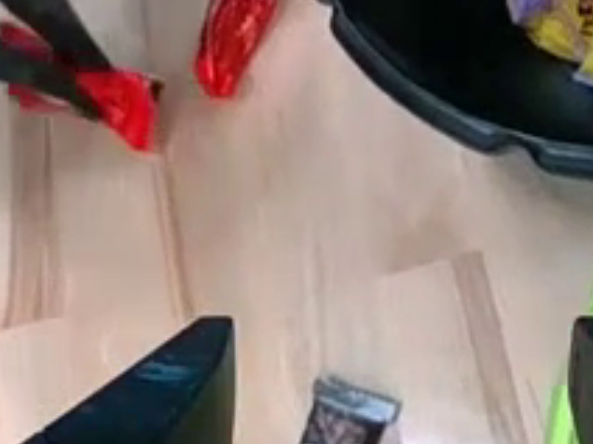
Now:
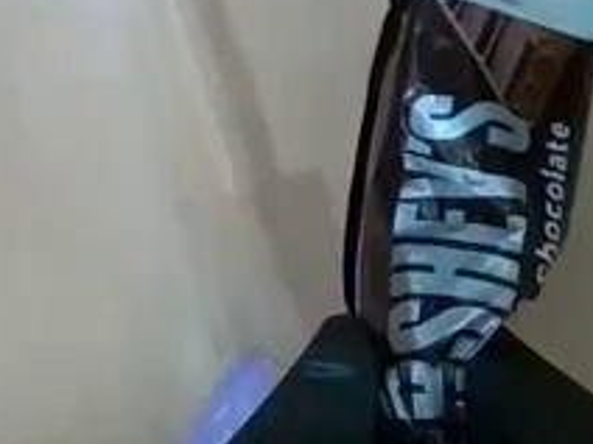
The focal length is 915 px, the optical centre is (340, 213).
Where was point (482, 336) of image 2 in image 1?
on the gripper
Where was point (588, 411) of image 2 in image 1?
on the gripper
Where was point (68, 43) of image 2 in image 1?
hidden
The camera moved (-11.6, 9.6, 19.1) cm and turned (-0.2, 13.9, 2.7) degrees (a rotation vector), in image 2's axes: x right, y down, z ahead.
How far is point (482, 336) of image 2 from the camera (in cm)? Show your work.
In image 1: it moves with the camera, so can't triangulate
Depth ≈ 9.2 cm
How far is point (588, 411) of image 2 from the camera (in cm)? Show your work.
In image 1: it moves with the camera, so can't triangulate
Depth ≈ 7.9 cm
